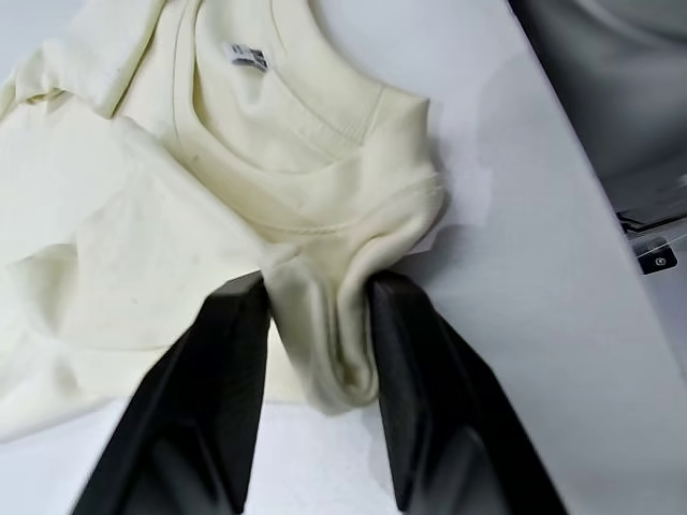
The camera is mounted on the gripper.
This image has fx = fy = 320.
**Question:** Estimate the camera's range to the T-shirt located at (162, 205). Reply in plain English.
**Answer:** I'd say 5.8 inches.

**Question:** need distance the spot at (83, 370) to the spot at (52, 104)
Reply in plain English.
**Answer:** The distance is about 7.4 inches.

